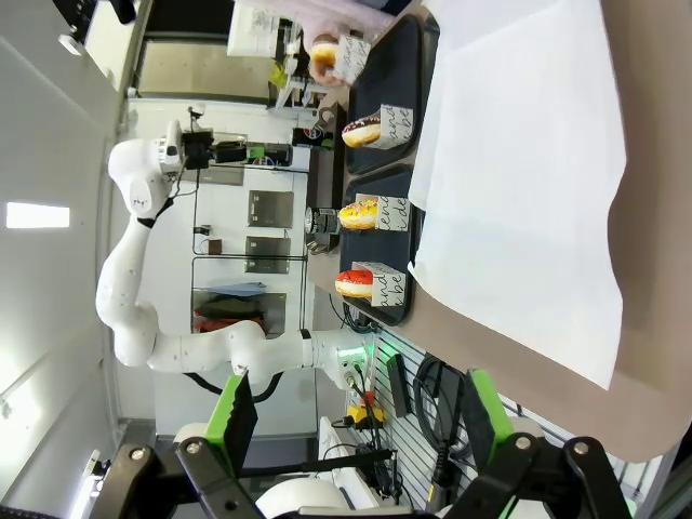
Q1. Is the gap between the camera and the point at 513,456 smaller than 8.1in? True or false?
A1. True

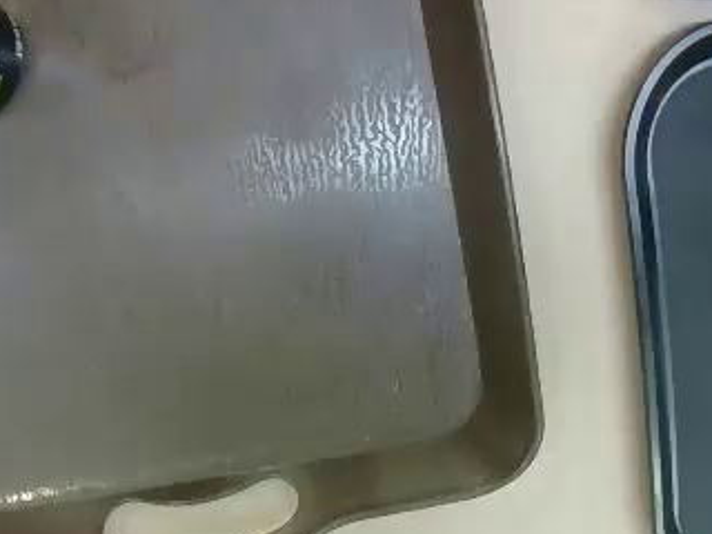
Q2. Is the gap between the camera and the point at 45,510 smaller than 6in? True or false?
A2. False

